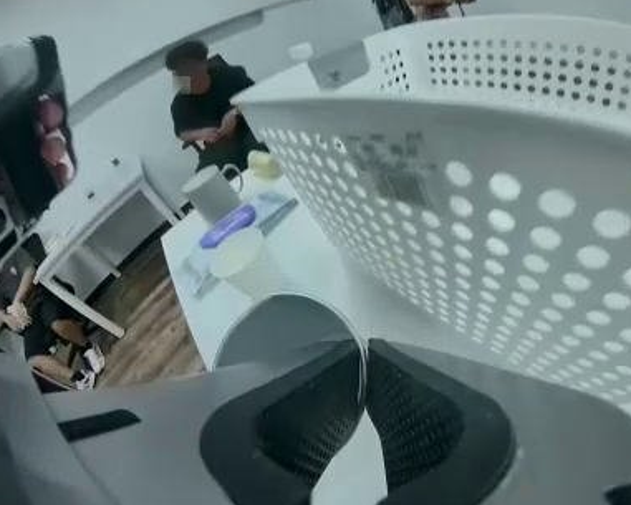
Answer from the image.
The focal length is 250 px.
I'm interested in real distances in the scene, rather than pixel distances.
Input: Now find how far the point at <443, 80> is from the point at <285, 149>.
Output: My estimate is 0.24 metres.
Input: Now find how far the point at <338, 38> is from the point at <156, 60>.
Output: My estimate is 2.04 metres.
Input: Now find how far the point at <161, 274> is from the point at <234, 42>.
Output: My estimate is 2.33 metres.
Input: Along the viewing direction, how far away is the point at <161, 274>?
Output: Around 2.00 metres.
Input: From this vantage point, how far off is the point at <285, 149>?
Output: I'd estimate 0.18 metres.
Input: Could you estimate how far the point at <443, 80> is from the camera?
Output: Roughly 0.24 metres from the viewpoint.
